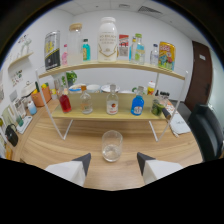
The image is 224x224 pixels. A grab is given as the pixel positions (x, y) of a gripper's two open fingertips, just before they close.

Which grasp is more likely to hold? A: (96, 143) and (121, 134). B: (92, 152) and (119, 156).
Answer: A

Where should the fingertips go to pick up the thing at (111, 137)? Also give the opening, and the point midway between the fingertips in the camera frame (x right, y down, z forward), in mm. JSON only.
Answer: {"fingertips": [[99, 143], [125, 144]], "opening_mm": 84, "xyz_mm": [1, 100, 264]}

